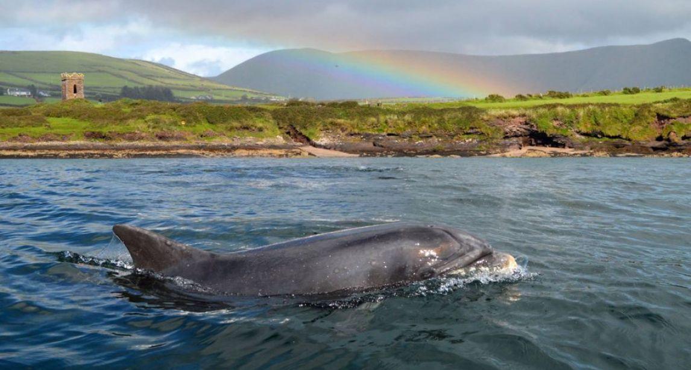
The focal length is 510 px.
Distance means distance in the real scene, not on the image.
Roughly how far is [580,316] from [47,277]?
8.04 m

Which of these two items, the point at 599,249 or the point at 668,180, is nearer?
the point at 599,249

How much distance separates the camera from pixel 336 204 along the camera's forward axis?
56.0ft

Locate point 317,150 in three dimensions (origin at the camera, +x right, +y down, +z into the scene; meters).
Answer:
(-2.99, -3.67, 54.78)

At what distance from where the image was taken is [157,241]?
754 centimetres

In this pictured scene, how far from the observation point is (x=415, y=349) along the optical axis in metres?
5.63

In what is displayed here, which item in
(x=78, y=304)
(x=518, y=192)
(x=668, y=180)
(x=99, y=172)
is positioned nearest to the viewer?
(x=78, y=304)

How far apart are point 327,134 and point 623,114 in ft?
105

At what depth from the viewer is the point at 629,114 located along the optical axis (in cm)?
5462

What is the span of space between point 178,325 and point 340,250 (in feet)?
8.07

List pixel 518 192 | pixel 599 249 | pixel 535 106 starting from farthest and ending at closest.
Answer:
pixel 535 106
pixel 518 192
pixel 599 249

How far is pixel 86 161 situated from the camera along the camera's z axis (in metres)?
42.3

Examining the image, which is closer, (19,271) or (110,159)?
(19,271)

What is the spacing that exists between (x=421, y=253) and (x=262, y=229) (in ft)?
18.2

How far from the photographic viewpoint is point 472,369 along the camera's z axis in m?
5.22

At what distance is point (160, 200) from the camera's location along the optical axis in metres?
18.4

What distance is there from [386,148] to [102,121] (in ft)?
103

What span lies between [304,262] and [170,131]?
2035 inches

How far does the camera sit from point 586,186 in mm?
22547

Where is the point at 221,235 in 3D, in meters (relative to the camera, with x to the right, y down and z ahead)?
(-2.87, 1.16, 11.88)

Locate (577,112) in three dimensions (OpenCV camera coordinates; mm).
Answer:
(25423, -7934, 56312)

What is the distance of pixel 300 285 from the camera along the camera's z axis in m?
7.21

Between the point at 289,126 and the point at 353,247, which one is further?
the point at 289,126
